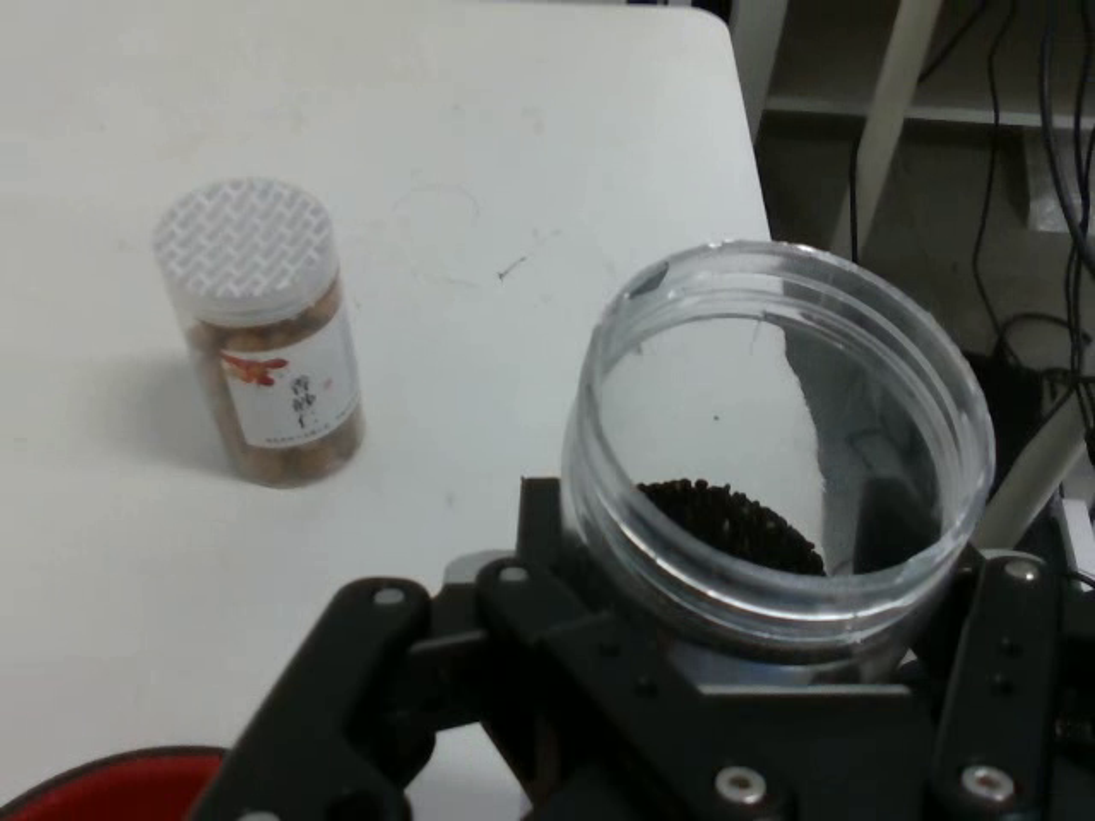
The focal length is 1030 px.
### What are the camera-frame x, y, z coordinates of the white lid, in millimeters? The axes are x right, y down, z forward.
-110, -59, 378

